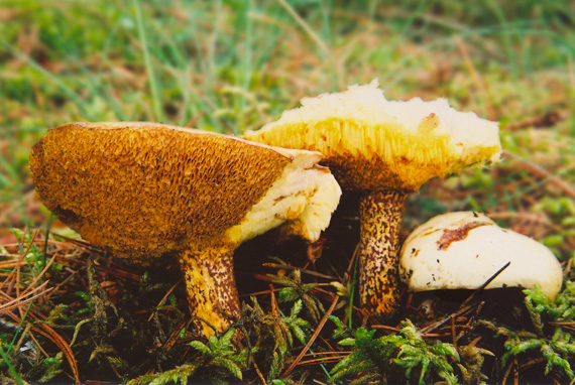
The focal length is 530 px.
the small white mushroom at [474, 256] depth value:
17.0cm
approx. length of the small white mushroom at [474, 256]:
5.1cm
